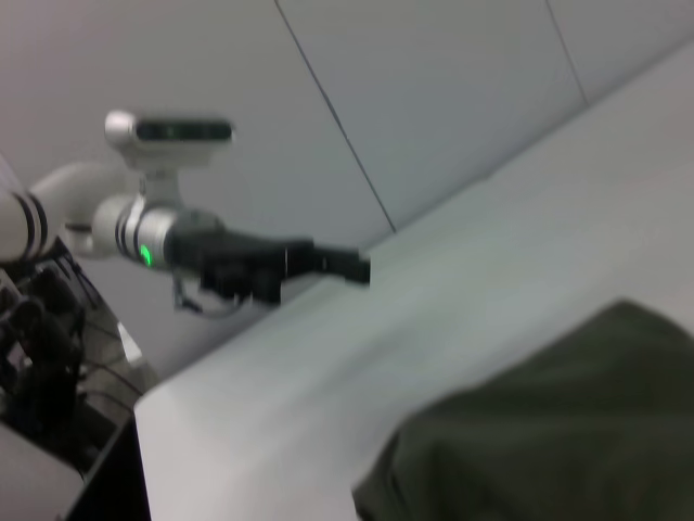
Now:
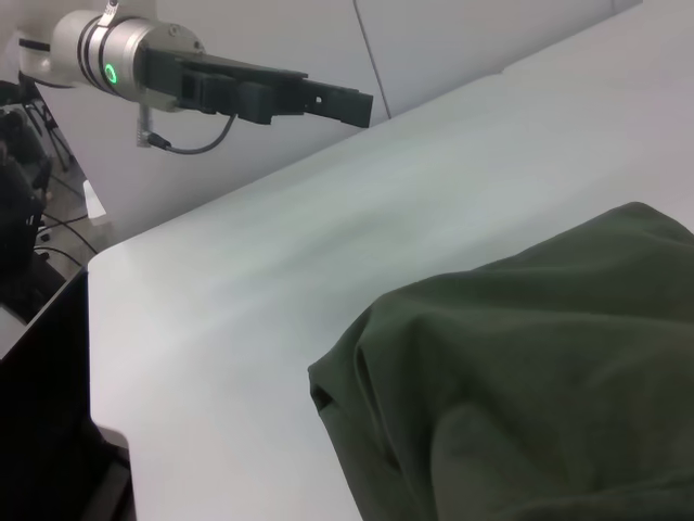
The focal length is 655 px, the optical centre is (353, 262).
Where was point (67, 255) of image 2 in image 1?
[107, 395]
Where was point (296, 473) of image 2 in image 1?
out of view
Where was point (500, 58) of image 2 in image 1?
[487, 163]
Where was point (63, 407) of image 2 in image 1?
out of view
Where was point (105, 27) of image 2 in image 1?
[138, 215]
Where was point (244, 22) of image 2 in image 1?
[252, 170]
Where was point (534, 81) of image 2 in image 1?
[520, 184]
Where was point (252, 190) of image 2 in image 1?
[277, 318]
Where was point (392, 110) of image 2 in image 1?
[395, 221]
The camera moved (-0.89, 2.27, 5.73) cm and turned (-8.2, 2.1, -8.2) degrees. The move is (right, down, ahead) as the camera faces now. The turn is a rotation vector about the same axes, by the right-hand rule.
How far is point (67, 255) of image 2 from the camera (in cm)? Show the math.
Same point in image 1: (107, 395)
Lens distortion: small
Corrected for the turn = (107, 395) rotated by (8.2, -2.1, 8.2) degrees = (73, 263)
Shift in y = 263 − 255 = 8 px, too small to triangulate
Estimated depth ≈ 207.0 cm
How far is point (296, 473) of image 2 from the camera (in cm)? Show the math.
Same point in image 1: out of view, so can't triangulate
Estimated depth ≈ 34.5 cm
